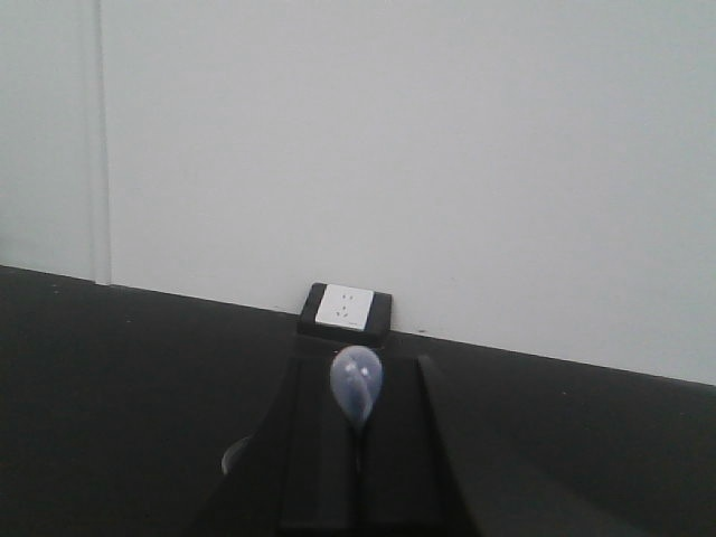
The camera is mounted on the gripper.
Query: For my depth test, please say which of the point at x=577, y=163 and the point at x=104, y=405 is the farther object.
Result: the point at x=577, y=163
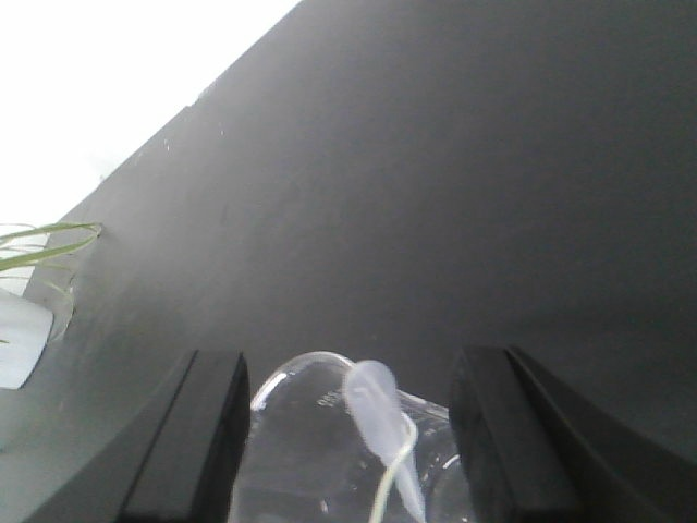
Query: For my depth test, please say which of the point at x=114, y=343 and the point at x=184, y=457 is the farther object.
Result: the point at x=114, y=343
